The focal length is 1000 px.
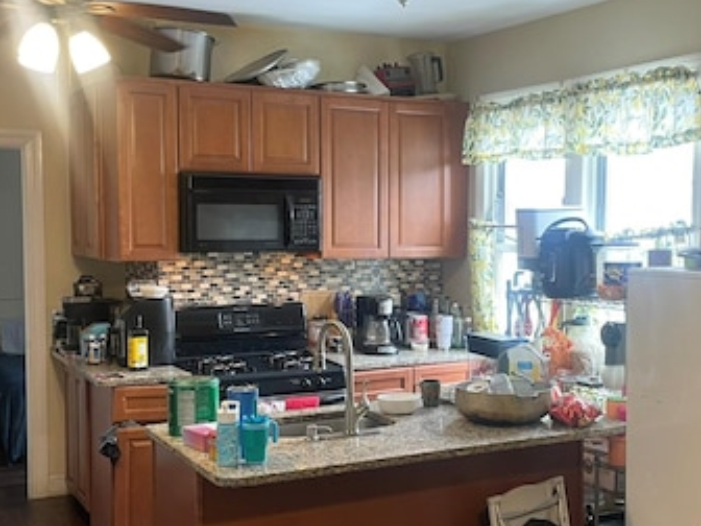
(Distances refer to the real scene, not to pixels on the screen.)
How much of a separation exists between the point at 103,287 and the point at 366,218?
1509 mm

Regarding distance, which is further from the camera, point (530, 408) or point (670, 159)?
point (670, 159)

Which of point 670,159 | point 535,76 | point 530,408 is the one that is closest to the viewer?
point 530,408

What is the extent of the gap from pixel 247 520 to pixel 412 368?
7.11 ft

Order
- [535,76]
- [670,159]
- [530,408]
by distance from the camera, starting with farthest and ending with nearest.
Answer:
[535,76] > [670,159] > [530,408]

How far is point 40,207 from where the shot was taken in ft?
18.2

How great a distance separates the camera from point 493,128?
532cm

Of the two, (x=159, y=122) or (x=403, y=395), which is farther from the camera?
(x=159, y=122)

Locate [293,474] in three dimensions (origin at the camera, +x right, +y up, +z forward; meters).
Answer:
(-0.16, -0.61, 2.86)

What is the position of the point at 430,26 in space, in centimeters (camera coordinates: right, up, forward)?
(44, 128, 545)

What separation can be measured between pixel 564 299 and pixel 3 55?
3.17 metres

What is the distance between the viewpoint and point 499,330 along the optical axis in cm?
546

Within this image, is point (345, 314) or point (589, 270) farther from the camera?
point (345, 314)

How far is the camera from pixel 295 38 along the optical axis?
570 centimetres

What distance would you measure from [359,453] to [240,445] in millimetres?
363

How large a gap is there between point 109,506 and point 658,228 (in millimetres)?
2705

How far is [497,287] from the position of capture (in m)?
5.50

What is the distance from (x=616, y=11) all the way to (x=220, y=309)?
2467 millimetres

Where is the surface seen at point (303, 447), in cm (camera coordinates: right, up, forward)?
(-14, -58, 312)

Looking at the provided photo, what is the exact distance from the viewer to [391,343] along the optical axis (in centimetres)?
555

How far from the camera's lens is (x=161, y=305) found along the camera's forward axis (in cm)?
499

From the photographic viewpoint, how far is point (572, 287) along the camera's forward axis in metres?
4.50

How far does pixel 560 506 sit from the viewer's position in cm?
337
